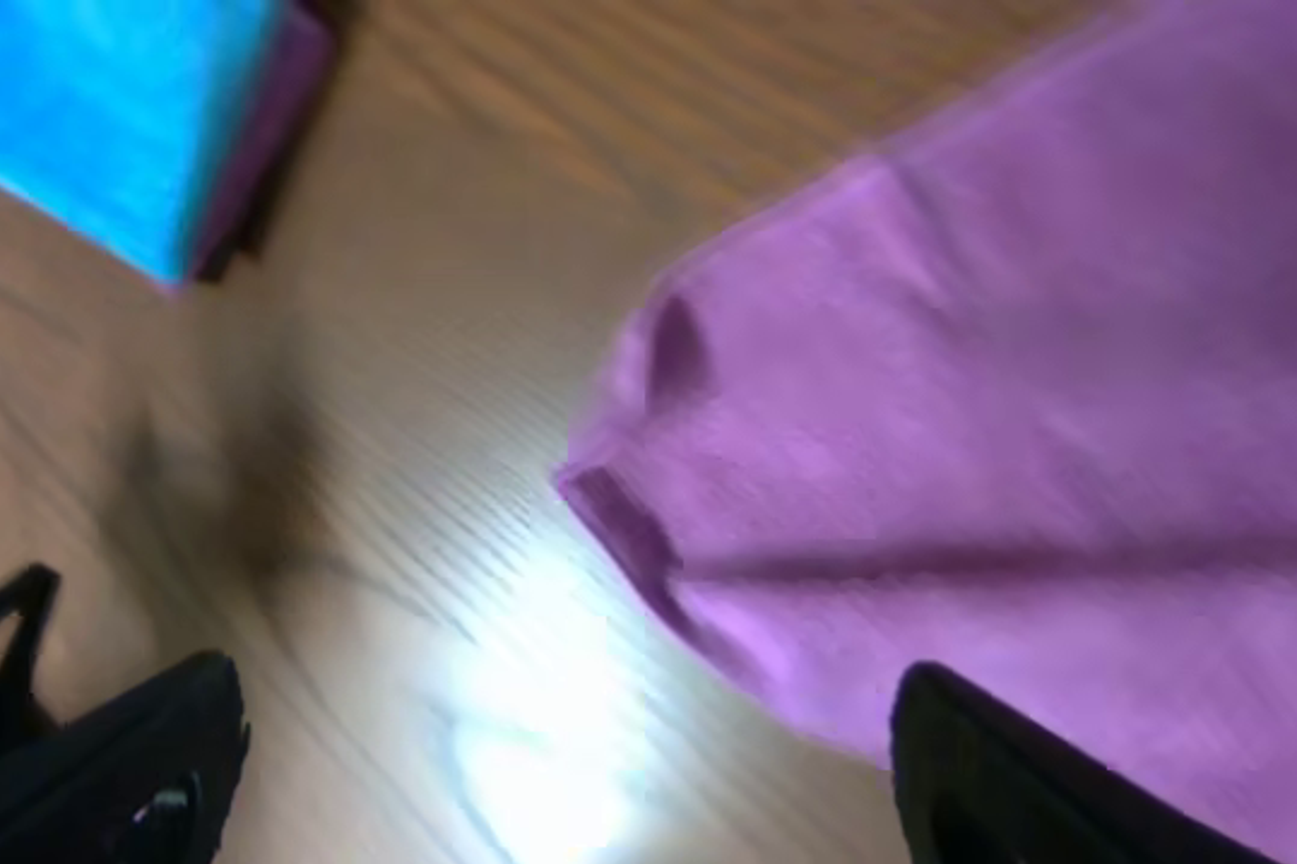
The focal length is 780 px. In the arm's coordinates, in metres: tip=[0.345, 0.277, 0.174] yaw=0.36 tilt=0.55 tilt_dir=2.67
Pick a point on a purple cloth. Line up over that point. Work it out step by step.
Purple cloth: pixel (956, 446)
Spot straight below the gripper: (770, 519)
Gap right in the picture ≈ 0.057 m
Gap up in the picture ≈ 0.026 m
Picture right, in the arm's axes = (cos(yaw), sin(yaw)) = (cos(0.36), sin(0.36)) = (0.936, 0.352)
Picture up, in the arm's axes = (-sin(yaw), cos(yaw)) = (-0.352, 0.936)
Move = gap right · picture right + gap up · picture up = 0.057 · (0.936, 0.352) + 0.026 · (-0.352, 0.936) = (0.044, 0.044) m
Target = tip + move = (0.345, 0.277) + (0.044, 0.044) = (0.389, 0.321) m
Length of the move = √(0.044² + 0.044²) = 0.062 m
Lined up to begin with (within 0.02 m)? 0.062 ≥ 0.02, so no
